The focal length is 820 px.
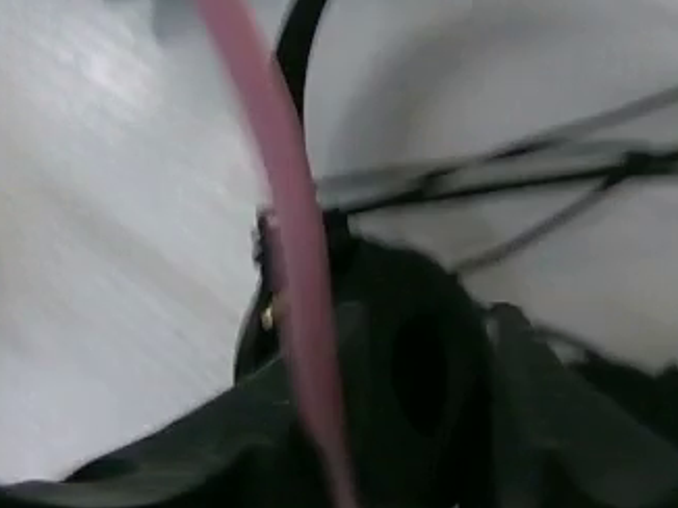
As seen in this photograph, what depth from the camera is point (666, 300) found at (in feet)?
0.752

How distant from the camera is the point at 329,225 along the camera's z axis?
20.3cm

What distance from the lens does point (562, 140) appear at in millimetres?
238

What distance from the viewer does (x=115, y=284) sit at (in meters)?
0.256

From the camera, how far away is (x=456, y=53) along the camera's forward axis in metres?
0.245

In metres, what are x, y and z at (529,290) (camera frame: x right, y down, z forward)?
(0.056, 0.011, 0.236)

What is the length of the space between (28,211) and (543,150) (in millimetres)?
158

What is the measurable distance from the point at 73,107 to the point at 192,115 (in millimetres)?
37

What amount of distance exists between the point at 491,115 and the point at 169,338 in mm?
117

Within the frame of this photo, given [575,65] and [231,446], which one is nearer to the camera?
[231,446]

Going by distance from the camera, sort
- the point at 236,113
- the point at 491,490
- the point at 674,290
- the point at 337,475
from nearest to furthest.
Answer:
the point at 337,475 < the point at 491,490 < the point at 674,290 < the point at 236,113

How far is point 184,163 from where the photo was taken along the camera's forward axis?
256 millimetres

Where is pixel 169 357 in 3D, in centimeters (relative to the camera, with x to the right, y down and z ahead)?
(-4.9, 3.0, 25.2)

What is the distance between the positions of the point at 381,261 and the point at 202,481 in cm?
13.1

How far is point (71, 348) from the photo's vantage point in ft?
0.842

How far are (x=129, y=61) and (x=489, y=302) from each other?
0.134 meters

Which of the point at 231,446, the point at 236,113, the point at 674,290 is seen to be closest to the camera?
the point at 231,446

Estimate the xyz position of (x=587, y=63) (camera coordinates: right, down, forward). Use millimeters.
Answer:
(75, -58, 239)

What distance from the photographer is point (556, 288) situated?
235 mm

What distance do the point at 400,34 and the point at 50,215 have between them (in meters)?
0.120

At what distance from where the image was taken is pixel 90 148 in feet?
0.857

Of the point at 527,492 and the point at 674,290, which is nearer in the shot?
the point at 527,492
